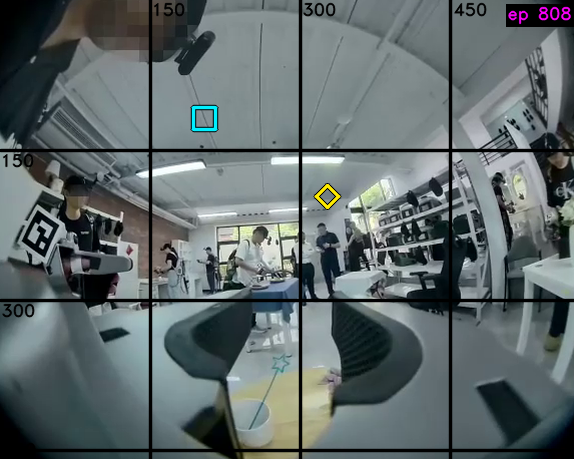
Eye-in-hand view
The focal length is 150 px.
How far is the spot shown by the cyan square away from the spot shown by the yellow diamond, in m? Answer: 3.7m.
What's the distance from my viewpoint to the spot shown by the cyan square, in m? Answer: 1.5m.
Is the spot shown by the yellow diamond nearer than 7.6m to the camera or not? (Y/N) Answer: Y.
